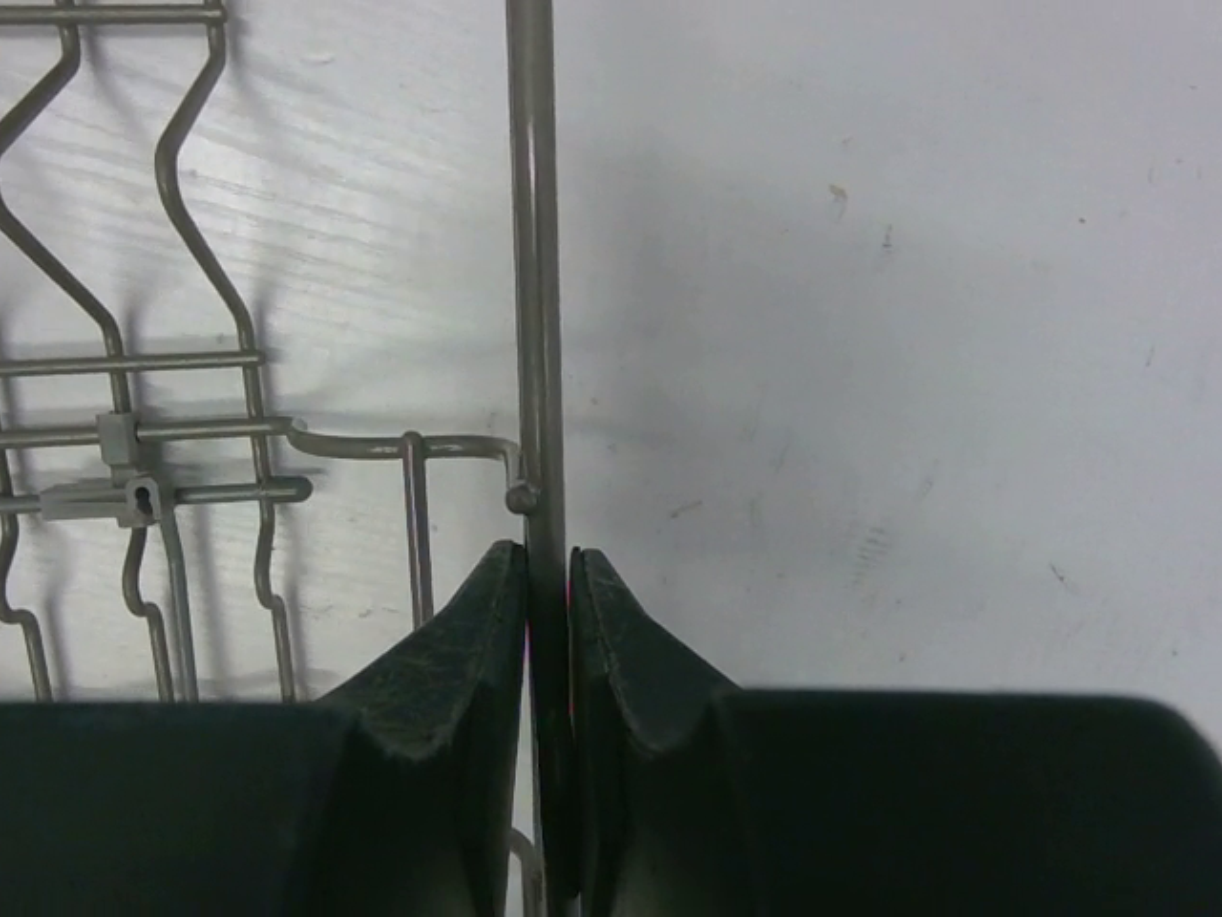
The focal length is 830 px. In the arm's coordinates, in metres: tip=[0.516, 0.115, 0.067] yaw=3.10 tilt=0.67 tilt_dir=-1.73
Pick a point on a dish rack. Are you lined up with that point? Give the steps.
Dish rack: at (136, 495)
Spot straight below the gripper: (527, 485)
Offset right in the image ≈ -0.090 m
Offset up in the image ≈ 0.000 m
Image right, in the arm's axes = (cos(yaw), sin(yaw)) = (cos(3.10), sin(3.10)) = (-0.999, 0.042)
Image up, in the arm's axes = (-sin(yaw), cos(yaw)) = (-0.042, -0.999)
Move = offset right × image right + offset up × image up = -0.090 × (-0.999, 0.042) + 0.000 × (-0.042, -0.999) = (0.090, -0.004) m
New position = tip + move = (0.516, 0.115) + (0.090, -0.004) = (0.606, 0.111) m
Length of the move = √(0.090² + (-0.004)²) = 0.090 m
Lined up (within 0.02 m)? 0.090 ≥ 0.02, so no
